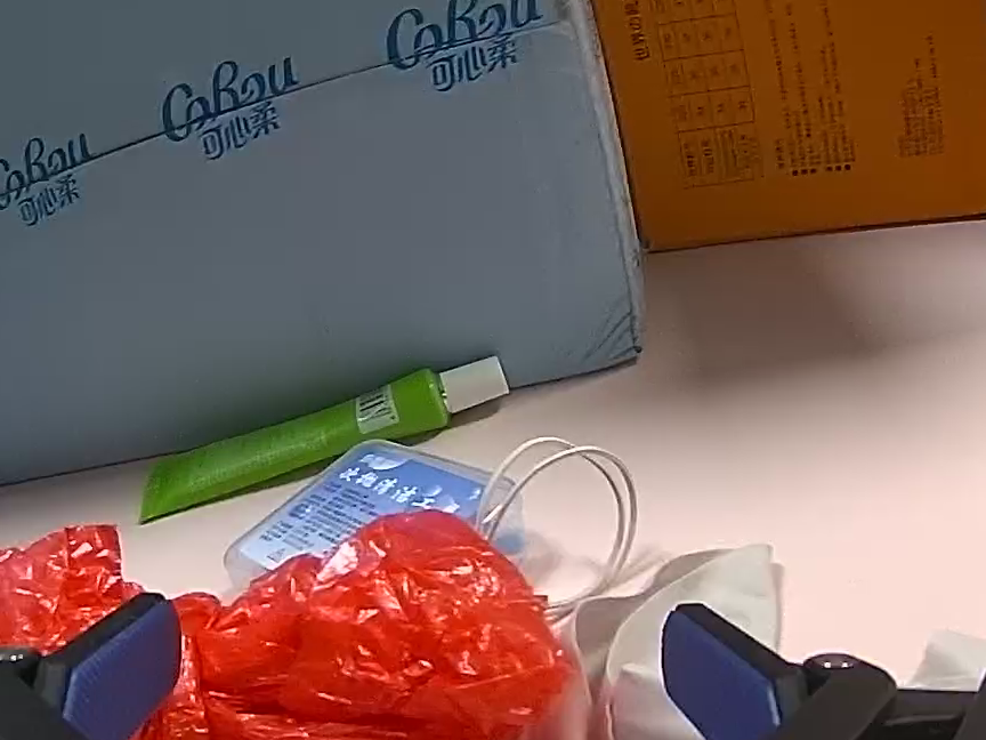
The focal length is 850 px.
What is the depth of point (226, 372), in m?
0.346
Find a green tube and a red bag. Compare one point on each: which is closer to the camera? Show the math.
Green tube: at (298, 445), depth ≈ 33.1 cm
Red bag: at (344, 674), depth ≈ 15.6 cm
Comparison: 15.6 < 33.1
Closer to the camera: red bag
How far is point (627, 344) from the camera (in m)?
0.330
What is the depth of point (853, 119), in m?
0.356
